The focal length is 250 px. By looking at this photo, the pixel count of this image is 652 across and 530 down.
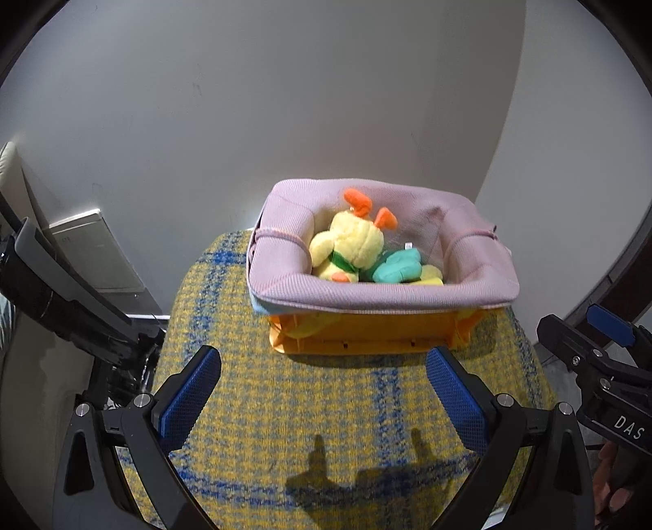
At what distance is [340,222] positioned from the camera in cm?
29.5

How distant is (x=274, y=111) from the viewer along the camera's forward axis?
33.4cm

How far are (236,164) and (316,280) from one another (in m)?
0.312

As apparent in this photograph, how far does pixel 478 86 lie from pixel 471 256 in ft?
1.055

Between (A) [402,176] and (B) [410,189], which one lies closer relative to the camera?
(B) [410,189]

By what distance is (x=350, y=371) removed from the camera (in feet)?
1.026

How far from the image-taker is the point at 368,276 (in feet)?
1.071

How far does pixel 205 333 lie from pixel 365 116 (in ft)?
1.373

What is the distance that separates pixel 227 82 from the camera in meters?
0.283

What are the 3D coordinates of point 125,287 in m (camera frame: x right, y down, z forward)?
(-0.641, 0.034, 0.617)

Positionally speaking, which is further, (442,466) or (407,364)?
(407,364)

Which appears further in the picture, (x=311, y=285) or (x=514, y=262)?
(x=514, y=262)

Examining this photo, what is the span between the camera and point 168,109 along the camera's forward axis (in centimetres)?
29.2

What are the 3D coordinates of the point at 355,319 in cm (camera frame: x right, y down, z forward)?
(3.4, 4.7, 27.7)

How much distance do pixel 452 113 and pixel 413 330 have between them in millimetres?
375

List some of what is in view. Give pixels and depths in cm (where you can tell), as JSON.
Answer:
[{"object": "grey flat panel", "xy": [97, 253]}, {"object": "orange plastic basket", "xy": [366, 332], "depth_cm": 30.6}]

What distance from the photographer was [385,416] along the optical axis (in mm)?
274

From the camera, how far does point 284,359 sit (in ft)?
1.037
